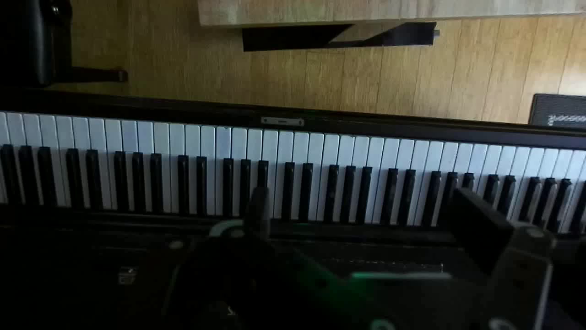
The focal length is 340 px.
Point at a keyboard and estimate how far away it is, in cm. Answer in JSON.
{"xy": [127, 155], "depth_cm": 52.3}
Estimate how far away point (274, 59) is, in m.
1.234
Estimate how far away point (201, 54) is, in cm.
122.6
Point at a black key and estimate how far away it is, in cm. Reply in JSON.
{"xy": [393, 172], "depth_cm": 53.9}
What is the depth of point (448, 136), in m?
0.528
